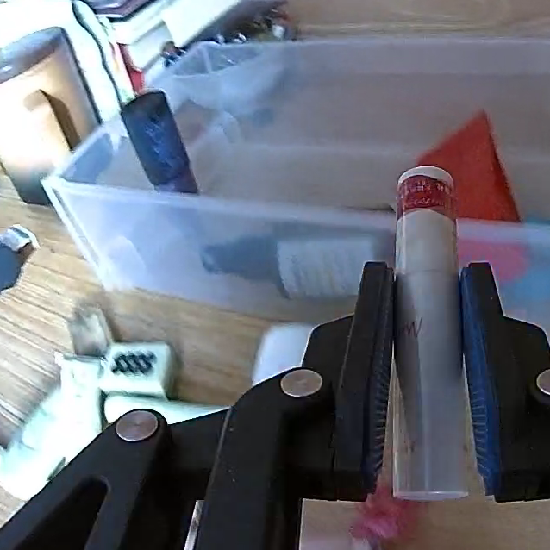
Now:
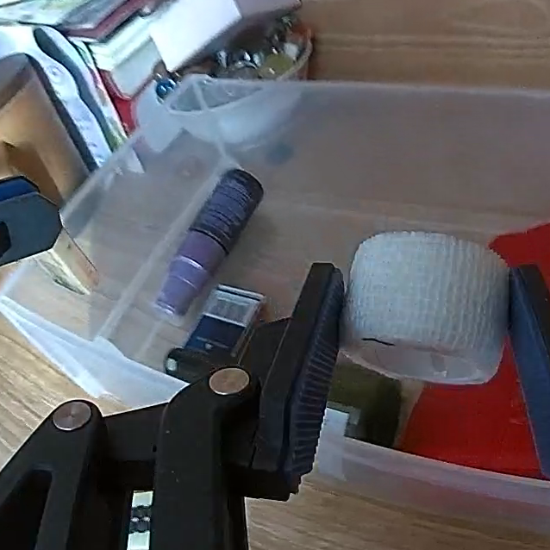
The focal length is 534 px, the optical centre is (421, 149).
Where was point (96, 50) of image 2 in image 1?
[118, 26]
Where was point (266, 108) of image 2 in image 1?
[258, 74]
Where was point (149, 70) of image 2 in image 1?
[158, 48]
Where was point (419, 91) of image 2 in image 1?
[379, 43]
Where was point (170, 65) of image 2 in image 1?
[177, 43]
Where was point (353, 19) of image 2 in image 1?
[326, 12]
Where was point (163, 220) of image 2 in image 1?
hidden
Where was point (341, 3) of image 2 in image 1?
out of view
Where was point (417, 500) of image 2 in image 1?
hidden
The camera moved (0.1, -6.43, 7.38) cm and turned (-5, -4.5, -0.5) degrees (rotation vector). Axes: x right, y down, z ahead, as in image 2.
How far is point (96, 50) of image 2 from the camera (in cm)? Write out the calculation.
Match in image 1: (118, 26)
Lens distortion: too large to triangulate
Depth ≈ 28.6 cm
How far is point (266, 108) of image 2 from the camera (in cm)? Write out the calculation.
Match in image 1: (258, 74)
Lens distortion: too large to triangulate
Depth ≈ 26.6 cm
